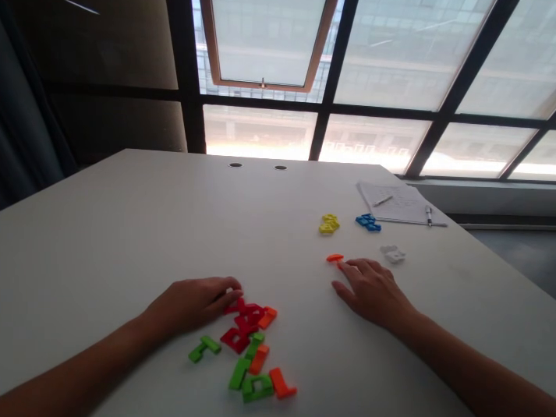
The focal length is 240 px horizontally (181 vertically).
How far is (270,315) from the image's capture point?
0.403m

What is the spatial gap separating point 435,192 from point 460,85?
92.8 cm

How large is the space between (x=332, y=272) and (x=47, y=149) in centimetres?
193.0

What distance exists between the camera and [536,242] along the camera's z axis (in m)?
1.944

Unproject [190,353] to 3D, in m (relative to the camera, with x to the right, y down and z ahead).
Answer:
(-0.115, 0.256, 0.347)

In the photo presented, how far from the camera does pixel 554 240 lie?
195.2 centimetres

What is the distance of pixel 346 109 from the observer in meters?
1.452

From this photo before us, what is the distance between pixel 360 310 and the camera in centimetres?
41.5

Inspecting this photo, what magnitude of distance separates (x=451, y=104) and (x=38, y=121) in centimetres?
250.3

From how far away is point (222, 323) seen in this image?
39.0 centimetres

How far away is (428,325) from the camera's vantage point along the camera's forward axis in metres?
0.370

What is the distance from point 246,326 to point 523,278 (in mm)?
586

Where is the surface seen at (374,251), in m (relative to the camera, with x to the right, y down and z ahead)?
(0.226, 0.133, 0.575)

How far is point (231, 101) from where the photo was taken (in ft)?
4.639

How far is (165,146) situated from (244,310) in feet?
5.238

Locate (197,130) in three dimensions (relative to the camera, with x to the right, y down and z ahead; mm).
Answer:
(-515, -668, 1536)

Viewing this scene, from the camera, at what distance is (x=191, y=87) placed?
137.8cm
